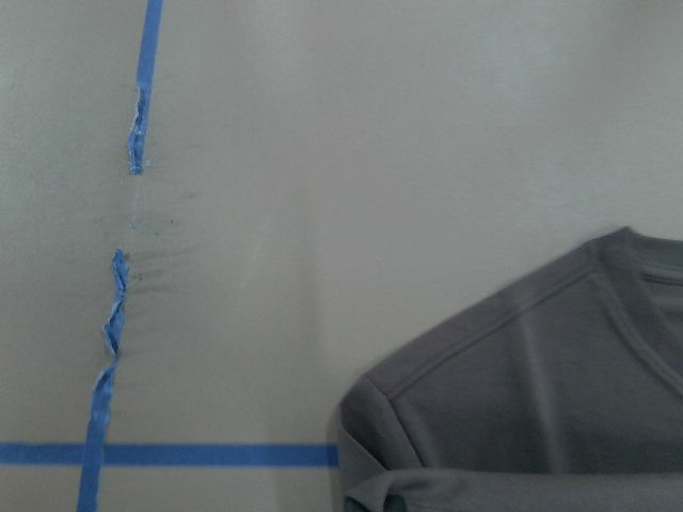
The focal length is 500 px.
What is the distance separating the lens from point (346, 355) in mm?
241

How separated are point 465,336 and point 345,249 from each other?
0.074m

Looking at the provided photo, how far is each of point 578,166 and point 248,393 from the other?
0.209 metres

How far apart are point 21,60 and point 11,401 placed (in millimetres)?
200

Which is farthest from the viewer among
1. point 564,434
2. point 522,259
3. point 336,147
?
point 336,147

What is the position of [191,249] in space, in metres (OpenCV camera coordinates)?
(-0.079, -0.005, 0.259)

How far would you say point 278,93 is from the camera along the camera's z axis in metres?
0.285

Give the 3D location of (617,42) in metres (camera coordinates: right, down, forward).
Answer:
(0.161, -0.127, 0.290)

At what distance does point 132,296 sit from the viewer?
0.829ft

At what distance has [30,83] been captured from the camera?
0.292 metres

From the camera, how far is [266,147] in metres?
0.275

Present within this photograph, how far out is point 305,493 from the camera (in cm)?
22.3

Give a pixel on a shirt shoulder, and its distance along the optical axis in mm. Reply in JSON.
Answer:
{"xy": [534, 373], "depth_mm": 235}

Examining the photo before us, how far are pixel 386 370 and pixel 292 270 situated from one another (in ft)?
0.226

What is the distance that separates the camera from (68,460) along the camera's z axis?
0.230 metres

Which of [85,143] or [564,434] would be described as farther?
[85,143]

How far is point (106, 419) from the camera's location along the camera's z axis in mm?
235

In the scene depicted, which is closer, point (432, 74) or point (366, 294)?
point (366, 294)
